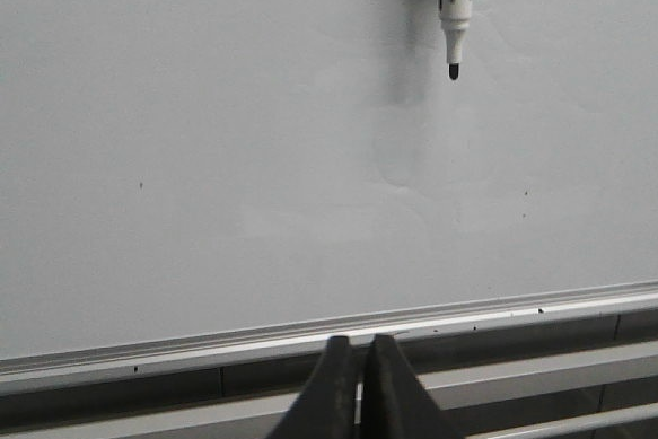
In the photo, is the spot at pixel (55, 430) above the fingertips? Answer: no
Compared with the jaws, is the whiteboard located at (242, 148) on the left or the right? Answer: left
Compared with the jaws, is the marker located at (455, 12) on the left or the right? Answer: right
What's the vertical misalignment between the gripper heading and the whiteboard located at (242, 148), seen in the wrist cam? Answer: up: 0.9 cm
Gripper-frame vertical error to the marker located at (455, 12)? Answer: up: 7.0 cm
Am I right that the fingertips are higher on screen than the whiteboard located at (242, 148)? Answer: no
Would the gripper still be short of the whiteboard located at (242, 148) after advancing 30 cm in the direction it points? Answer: no
